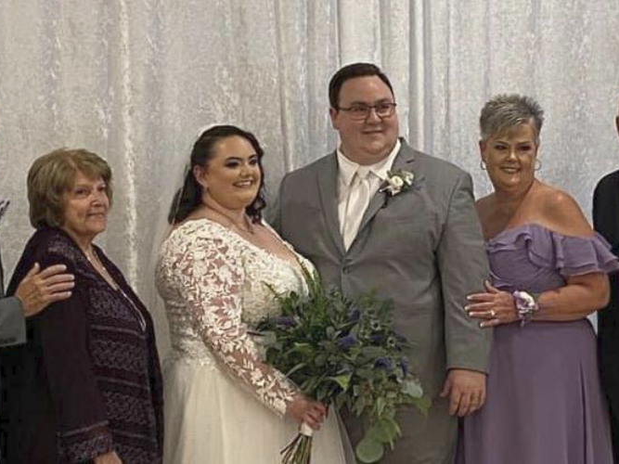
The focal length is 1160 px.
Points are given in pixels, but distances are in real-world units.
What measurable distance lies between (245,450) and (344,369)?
0.38 m

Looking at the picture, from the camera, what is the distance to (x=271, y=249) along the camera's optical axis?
131 inches

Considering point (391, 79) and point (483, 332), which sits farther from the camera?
point (391, 79)

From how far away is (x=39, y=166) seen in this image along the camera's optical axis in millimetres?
3021

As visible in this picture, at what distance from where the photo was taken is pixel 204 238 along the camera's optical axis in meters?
3.13

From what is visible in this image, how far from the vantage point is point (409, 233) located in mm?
3332

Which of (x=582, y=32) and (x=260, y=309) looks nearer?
(x=260, y=309)

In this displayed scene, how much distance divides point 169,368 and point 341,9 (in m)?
1.45

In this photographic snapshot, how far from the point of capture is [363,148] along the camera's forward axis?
11.2ft

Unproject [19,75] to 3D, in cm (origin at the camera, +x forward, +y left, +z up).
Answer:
(353, 88, 48)

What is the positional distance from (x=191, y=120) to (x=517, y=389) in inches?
52.5

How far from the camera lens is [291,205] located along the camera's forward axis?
138 inches

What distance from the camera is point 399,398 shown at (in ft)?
10.2

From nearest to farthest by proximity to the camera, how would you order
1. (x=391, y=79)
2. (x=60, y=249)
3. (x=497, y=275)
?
(x=60, y=249) < (x=497, y=275) < (x=391, y=79)

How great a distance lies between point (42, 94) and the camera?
3.56m

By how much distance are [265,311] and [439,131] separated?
4.07 feet

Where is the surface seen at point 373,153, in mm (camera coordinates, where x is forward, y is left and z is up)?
(3416, -189, 231)

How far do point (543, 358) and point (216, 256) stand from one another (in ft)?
3.39

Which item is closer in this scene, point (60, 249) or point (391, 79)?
point (60, 249)

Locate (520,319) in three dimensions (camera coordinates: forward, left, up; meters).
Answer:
(3.39, -0.62, -0.26)

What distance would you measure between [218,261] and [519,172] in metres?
0.97

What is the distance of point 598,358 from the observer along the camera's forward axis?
356 cm

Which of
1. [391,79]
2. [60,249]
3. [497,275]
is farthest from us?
[391,79]
